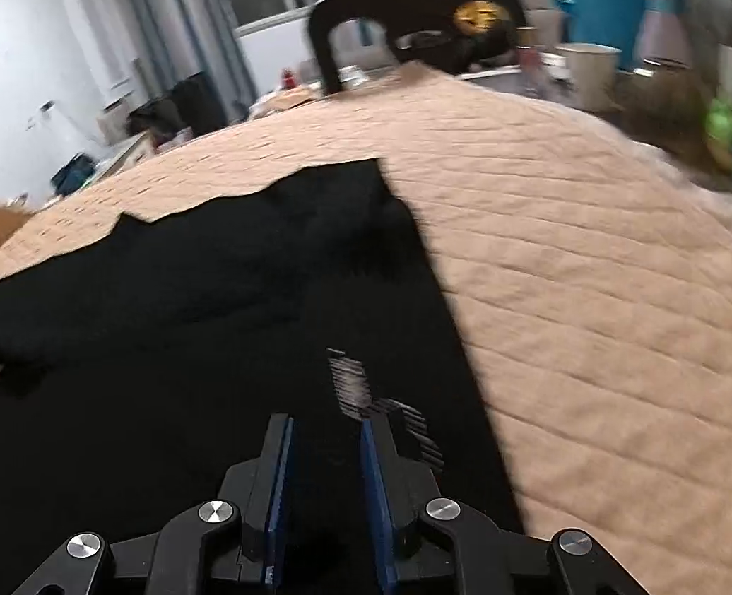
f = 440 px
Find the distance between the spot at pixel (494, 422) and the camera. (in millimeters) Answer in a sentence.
The depth of the spot at pixel (494, 422) is 165 millimeters.

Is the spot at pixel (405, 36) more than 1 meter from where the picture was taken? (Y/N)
N

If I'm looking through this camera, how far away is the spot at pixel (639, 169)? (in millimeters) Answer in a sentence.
The distance from the camera to the spot at pixel (639, 169) is 258 millimeters.

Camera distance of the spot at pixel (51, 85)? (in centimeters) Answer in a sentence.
From the viewpoint of this photo, the spot at pixel (51, 85) is 207.8 centimeters away.

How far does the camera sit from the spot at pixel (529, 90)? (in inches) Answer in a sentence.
The estimated depth of the spot at pixel (529, 90) from the camera is 19.9 inches.

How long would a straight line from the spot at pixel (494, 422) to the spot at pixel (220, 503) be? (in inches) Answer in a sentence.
The spot at pixel (494, 422) and the spot at pixel (220, 503) are 4.7 inches apart.

